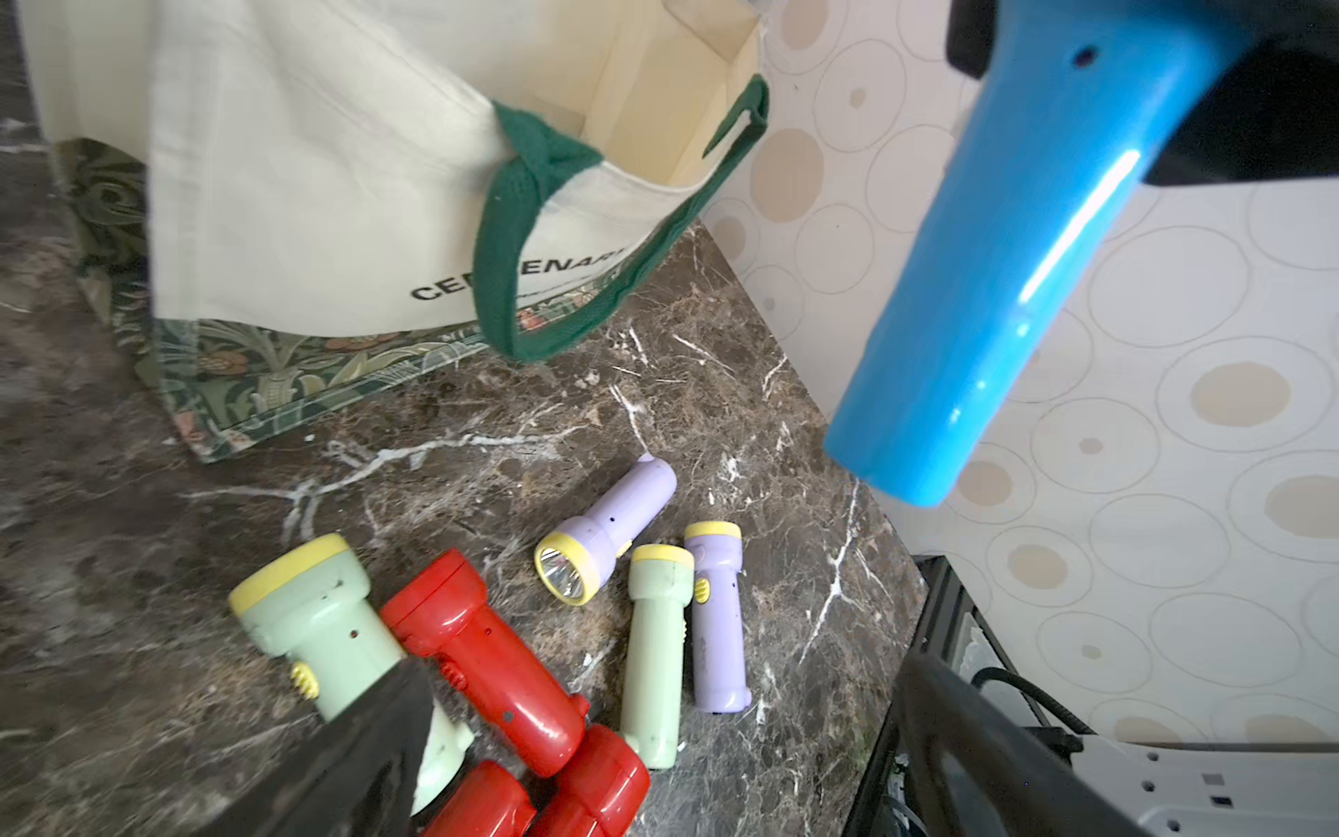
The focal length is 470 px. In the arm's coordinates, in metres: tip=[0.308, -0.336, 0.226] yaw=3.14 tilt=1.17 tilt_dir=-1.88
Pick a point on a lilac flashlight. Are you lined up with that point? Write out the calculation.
Lilac flashlight: pixel (713, 542)
Spot straight below the gripper: (420, 732)
Error right in the image: about 0.166 m
Error up in the image: about 0.116 m
Image right, in the arm's axes = (cos(yaw), sin(yaw)) = (cos(3.14), sin(3.14)) = (-1.000, 0.002)
Image up, in the arm's axes = (-sin(yaw), cos(yaw)) = (-0.002, -1.000)
Move = error right * image right + error up * image up = 0.166 * (-1.000, 0.002) + 0.116 * (-0.002, -1.000) = (-0.166, -0.116) m
Target = tip + move = (0.308, -0.336) + (-0.166, -0.116) = (0.142, -0.452) m
Length of the move = sqrt((-0.166)^2 + (-0.116)^2) = 0.203 m
Lined up (within 0.02 m)? 0.203 >= 0.02, so no
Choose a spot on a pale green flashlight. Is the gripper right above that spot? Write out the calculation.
Pale green flashlight: pixel (662, 565)
Spot straight below the gripper: (420, 732)
Error right in the image: about 0.119 m
Error up in the image: about 0.091 m
Image right, in the arm's axes = (cos(yaw), sin(yaw)) = (cos(3.14), sin(3.14)) = (-1.000, 0.002)
Image up, in the arm's axes = (-sin(yaw), cos(yaw)) = (-0.002, -1.000)
Move = error right * image right + error up * image up = 0.119 * (-1.000, 0.002) + 0.091 * (-0.002, -1.000) = (-0.119, -0.091) m
Target = tip + move = (0.308, -0.336) + (-0.119, -0.091) = (0.189, -0.427) m
Length of the move = sqrt((-0.119)^2 + (-0.091)^2) = 0.150 m
Lined up (within 0.02 m)? 0.150 >= 0.02, so no
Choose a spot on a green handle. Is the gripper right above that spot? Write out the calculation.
Green handle: pixel (551, 158)
Spot straight below the gripper: (420, 732)
Error right in the image: about -0.047 m (measured in the arm's xy plane; from this camera angle, the point appears right of the landing spot)
Error up in the image: about 0.121 m
Image right, in the arm's axes = (cos(yaw), sin(yaw)) = (cos(3.14), sin(3.14)) = (-1.000, 0.002)
Image up, in the arm's axes = (-sin(yaw), cos(yaw)) = (-0.002, -1.000)
Move = error right * image right + error up * image up = -0.047 * (-1.000, 0.002) + 0.121 * (-0.002, -1.000) = (0.047, -0.121) m
Target = tip + move = (0.308, -0.336) + (0.047, -0.121) = (0.355, -0.457) m
Length of the move = sqrt(0.047^2 + (-0.121)^2) = 0.130 m
Lined up (within 0.02 m)? 0.130 >= 0.02, so no
